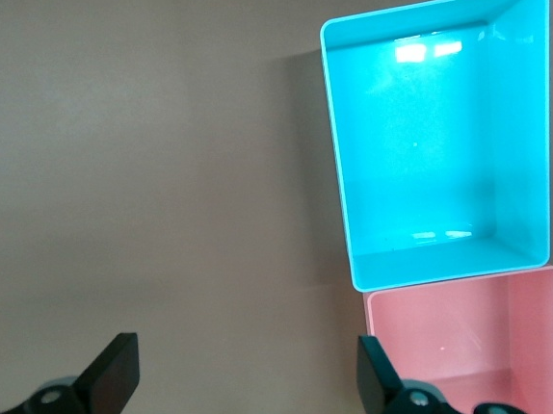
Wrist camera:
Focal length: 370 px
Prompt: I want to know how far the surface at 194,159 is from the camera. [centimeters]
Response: 53.1

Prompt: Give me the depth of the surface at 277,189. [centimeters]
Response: 53.7

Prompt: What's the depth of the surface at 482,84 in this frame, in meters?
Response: 0.502

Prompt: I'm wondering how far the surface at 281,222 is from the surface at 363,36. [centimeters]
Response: 27.1

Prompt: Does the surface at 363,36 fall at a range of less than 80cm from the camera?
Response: yes

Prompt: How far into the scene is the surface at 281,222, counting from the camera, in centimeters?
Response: 54.7

